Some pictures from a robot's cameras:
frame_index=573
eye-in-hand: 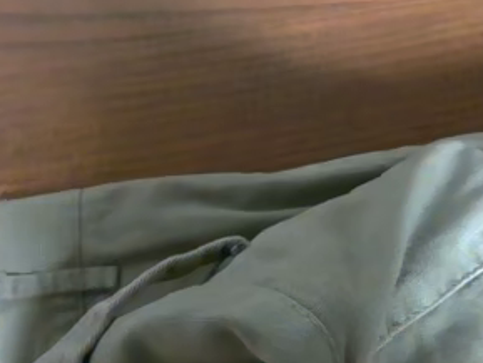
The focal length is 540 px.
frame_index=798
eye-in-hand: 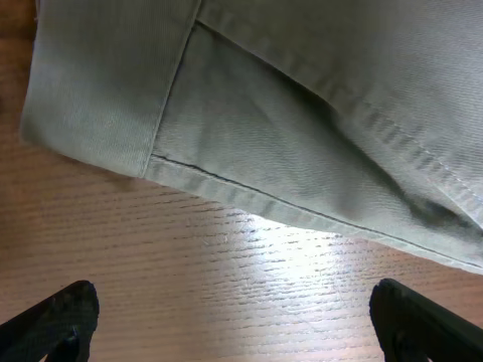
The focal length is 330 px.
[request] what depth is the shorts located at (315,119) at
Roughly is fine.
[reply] 11 cm from the camera.
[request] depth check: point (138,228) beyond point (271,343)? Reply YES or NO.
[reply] NO.
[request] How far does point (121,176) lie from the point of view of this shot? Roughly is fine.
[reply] Its depth is about 12 cm.
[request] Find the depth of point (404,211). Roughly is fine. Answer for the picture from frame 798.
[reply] Maybe 12 cm.
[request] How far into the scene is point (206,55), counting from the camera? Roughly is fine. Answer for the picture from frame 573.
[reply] That's 29 cm.
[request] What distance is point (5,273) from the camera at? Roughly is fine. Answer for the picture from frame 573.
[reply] About 25 cm from the camera.
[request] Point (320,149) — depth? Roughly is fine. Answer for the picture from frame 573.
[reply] That's 28 cm.
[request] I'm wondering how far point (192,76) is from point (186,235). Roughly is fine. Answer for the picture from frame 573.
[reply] I'd say 8 cm.
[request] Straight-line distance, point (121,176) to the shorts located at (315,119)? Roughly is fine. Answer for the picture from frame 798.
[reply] My estimate is 7 cm.
